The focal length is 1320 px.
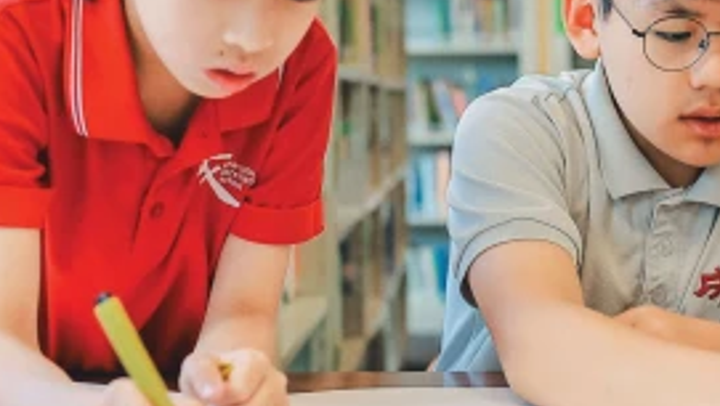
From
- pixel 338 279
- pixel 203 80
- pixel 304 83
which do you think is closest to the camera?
pixel 203 80

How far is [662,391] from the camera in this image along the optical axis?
0.86 m

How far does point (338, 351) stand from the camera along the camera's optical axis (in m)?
3.20

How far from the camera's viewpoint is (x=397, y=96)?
5512 millimetres

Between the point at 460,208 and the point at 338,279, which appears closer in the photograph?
the point at 460,208

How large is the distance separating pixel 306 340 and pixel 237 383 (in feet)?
5.50

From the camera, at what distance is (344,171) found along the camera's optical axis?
3.30 m

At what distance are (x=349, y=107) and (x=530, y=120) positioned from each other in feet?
7.10

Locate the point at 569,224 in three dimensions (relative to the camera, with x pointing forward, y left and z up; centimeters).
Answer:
(115, -18, -2)

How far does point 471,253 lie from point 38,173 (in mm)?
359

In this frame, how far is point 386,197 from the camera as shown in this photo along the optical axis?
4.79 m

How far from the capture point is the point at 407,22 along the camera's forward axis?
22.1ft

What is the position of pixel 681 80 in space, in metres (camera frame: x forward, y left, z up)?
(1.12, -0.28, 0.11)

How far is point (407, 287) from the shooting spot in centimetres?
669

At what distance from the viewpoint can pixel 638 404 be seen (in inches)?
34.1

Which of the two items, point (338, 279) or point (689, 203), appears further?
point (338, 279)

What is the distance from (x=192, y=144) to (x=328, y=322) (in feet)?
6.09

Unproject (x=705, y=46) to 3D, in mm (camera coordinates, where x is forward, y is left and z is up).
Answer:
(1116, -298, 135)

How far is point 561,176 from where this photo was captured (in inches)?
49.0

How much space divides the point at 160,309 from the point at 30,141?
22 centimetres

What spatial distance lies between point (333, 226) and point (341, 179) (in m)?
0.41

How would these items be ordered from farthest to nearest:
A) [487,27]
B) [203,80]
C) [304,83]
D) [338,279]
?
[487,27], [338,279], [304,83], [203,80]

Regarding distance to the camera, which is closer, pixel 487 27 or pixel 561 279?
pixel 561 279
